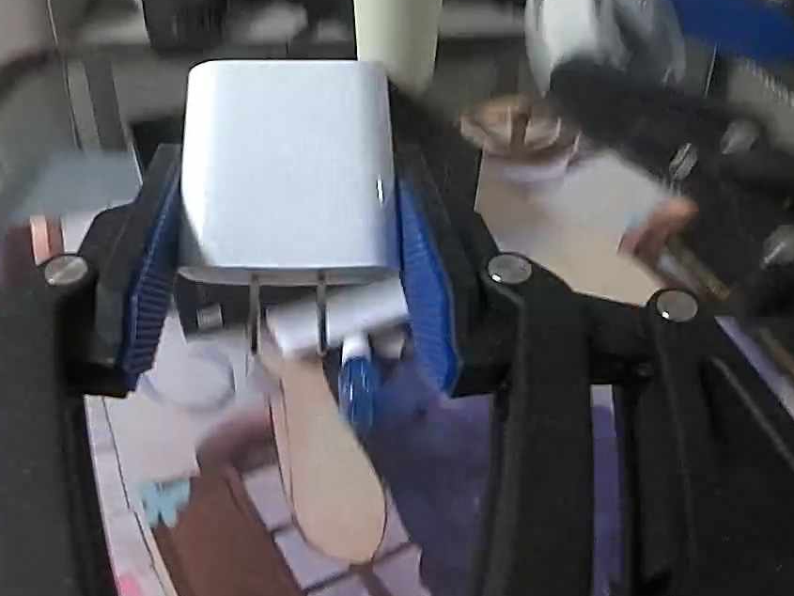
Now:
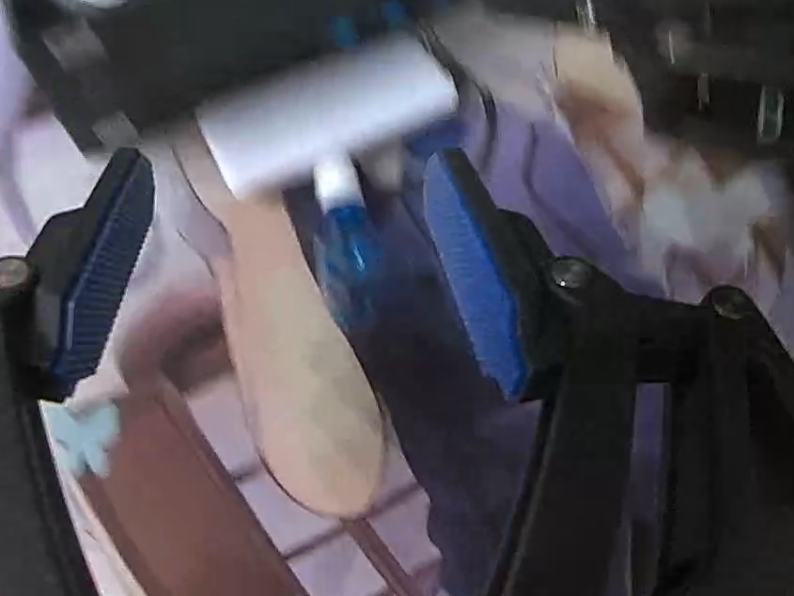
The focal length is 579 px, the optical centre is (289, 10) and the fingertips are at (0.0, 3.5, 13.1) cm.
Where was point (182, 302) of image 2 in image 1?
[246, 420]
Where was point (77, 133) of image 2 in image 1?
[185, 316]
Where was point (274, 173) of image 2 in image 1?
[314, 340]
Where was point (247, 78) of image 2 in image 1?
[299, 289]
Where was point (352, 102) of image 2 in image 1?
[369, 302]
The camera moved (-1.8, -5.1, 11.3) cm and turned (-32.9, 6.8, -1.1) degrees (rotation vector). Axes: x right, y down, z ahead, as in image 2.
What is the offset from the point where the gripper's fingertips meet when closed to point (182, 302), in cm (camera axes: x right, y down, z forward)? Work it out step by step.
Same point in image 1: (246, 420)
Lens distortion: too large to triangulate
Estimated depth: about 16.3 cm
Right of the camera: about -3.4 cm
Down from the camera: about 9.2 cm
Offset = (right, down, depth) - fingertips = (-3.4, 9.2, 16.3) - (0.0, 3.5, 13.1) = (-3.4, 5.7, 3.2) cm
Is that point where the fingertips would close? no
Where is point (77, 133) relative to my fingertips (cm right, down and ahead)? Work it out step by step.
Same point in image 1: (185, 316)
Lens distortion: too large to triangulate
Estimated depth: about 17.5 cm
Right of the camera: about -6.8 cm
Down from the camera: about 4.0 cm
Offset = (right, down, depth) - fingertips = (-6.8, 4.0, 17.5) - (0.0, 3.5, 13.1) = (-6.8, 0.5, 4.4) cm
Is that point where the fingertips would close? no
